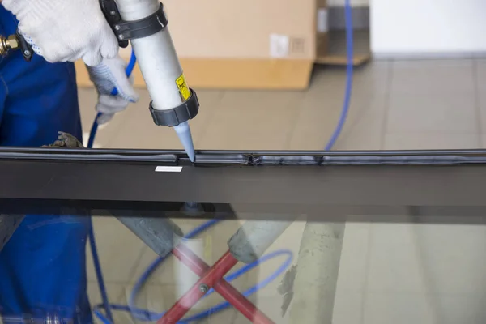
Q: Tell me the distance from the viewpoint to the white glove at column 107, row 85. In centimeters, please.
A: I'd say 164.7 centimeters.
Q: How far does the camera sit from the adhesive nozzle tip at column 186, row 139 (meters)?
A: About 1.272 meters from the camera.
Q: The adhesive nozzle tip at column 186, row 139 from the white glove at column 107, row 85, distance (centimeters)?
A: That's roughly 42.4 centimeters.
